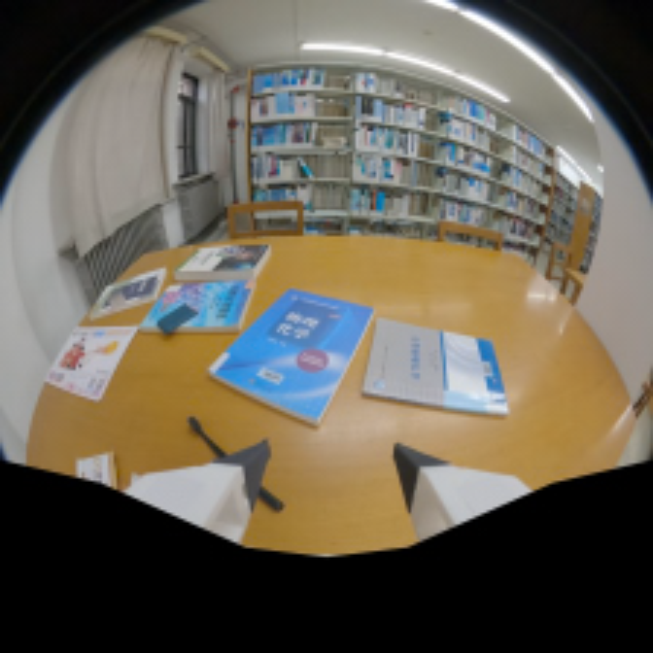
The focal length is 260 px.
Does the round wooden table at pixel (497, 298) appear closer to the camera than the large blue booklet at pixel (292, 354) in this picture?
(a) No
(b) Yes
(a) No
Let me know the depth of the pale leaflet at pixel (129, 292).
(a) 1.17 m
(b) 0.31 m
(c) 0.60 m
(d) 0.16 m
(c) 0.60 m
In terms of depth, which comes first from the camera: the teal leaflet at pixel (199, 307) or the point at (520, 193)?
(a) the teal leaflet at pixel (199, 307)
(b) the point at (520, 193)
(a) the teal leaflet at pixel (199, 307)
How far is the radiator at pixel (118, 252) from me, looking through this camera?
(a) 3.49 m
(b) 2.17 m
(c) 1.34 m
(c) 1.34 m
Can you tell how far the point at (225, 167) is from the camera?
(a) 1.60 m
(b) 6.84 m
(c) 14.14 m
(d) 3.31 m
(d) 3.31 m
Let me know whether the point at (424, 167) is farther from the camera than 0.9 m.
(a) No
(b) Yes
(b) Yes
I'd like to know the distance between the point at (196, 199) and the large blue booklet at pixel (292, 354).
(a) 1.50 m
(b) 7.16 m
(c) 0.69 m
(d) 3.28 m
(d) 3.28 m
